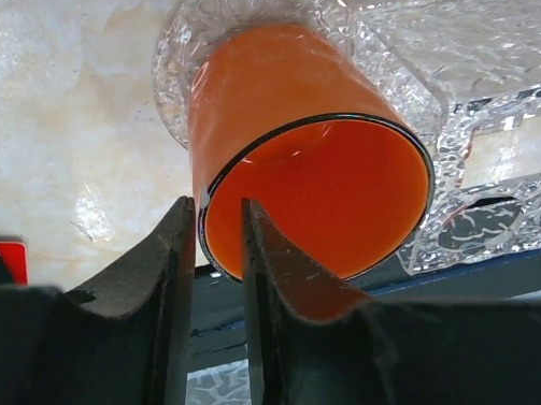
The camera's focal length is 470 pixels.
(1) Along the approach axis, how far is the orange mug at (x=302, y=143) ahead of the jaws? Use centimeters.
Solution: 7.7
(2) How far left or right should I steer the arm to line up with the orange mug at (x=302, y=143)? Use centimeters.
Solution: right: 4.5
